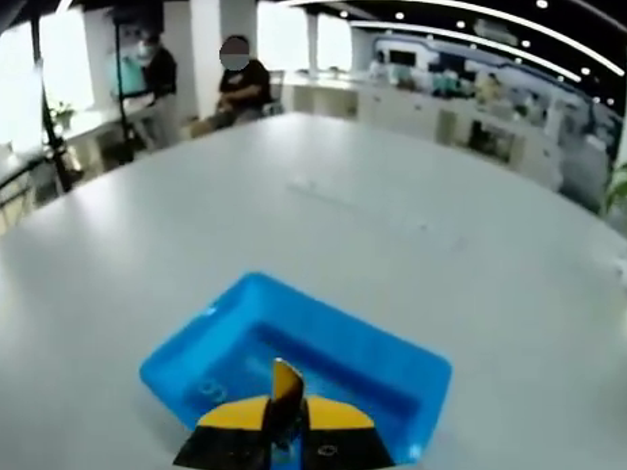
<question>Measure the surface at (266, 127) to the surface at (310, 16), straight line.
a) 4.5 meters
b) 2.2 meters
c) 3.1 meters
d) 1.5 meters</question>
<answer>a</answer>
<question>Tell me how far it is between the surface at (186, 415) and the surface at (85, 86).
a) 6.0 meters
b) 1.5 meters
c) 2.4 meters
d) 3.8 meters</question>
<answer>d</answer>
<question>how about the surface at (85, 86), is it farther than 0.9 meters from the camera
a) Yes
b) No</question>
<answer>a</answer>
